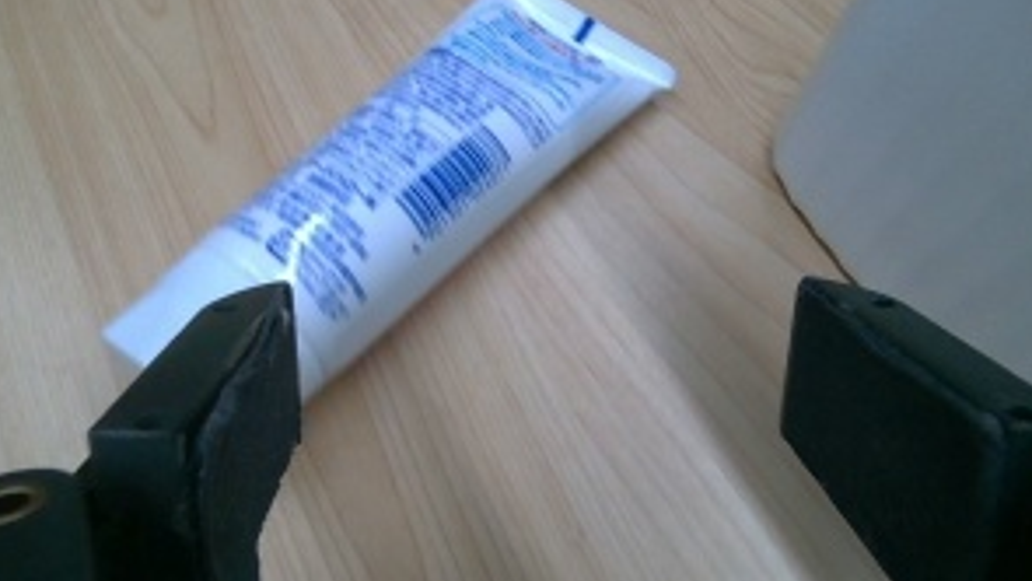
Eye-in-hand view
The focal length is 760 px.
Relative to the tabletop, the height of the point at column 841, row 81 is 4.2 centimetres.
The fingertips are 6.8 centimetres off the tabletop.
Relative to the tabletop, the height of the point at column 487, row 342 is 0.0 centimetres.
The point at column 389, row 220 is 3.2 centimetres above the tabletop.
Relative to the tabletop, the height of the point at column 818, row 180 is 1.5 centimetres.
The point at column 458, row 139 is 2.8 centimetres above the tabletop.
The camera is 17.1 centimetres above the tabletop.
